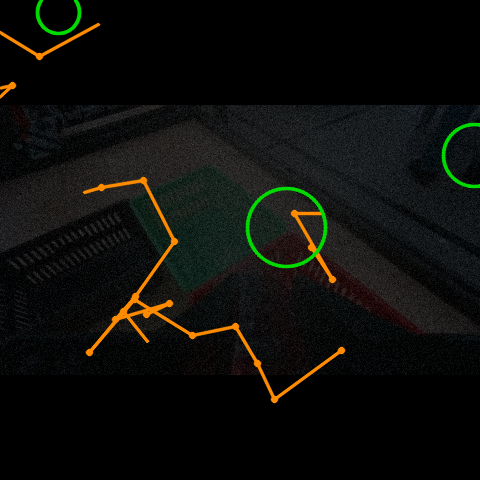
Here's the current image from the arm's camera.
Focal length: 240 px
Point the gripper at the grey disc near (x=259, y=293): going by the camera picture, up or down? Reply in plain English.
Down, in the camera frame.

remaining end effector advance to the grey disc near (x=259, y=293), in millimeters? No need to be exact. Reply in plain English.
66 mm along the approach axis.

